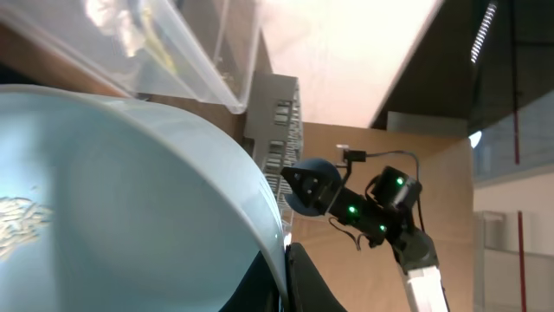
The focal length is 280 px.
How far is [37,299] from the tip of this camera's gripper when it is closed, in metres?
0.103

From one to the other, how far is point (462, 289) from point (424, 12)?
1013 millimetres

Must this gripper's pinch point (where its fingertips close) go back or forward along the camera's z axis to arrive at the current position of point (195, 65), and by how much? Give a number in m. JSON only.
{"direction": "forward", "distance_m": 0.064}

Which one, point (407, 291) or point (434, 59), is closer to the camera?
point (407, 291)

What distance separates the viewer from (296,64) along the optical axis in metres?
0.807

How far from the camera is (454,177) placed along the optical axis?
117.2 centimetres

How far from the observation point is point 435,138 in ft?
3.982

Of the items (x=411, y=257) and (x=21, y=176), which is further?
(x=411, y=257)

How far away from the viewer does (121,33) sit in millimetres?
176

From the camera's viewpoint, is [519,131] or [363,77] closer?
[363,77]

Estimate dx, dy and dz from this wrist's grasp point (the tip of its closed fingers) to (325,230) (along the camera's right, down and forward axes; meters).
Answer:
(0.183, 0.262, 1.022)

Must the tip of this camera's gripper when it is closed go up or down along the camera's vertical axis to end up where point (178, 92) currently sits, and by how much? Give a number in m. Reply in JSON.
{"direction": "up", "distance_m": 0.083}

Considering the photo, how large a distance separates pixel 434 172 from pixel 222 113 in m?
1.029

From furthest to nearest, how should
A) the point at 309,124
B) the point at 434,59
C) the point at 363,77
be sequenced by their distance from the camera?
the point at 309,124 > the point at 434,59 > the point at 363,77

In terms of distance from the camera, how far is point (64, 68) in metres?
0.189

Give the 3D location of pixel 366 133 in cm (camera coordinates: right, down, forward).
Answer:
(37.8, -9.7, 121.5)

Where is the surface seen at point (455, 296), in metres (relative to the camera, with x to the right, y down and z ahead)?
(0.666, 0.529, 1.048)

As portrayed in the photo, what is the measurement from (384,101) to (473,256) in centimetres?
71.1

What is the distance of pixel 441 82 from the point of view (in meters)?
1.067

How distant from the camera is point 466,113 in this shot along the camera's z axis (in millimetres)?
1275

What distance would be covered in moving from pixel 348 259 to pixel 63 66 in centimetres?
108.9

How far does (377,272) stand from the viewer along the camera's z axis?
1.066 meters

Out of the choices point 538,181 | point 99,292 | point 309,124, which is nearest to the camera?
point 99,292

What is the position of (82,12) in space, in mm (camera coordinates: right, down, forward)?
(-117, -85, 165)

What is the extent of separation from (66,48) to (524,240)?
2.998 meters

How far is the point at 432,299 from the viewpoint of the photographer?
1.458ft

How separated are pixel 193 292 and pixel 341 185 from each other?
376 millimetres
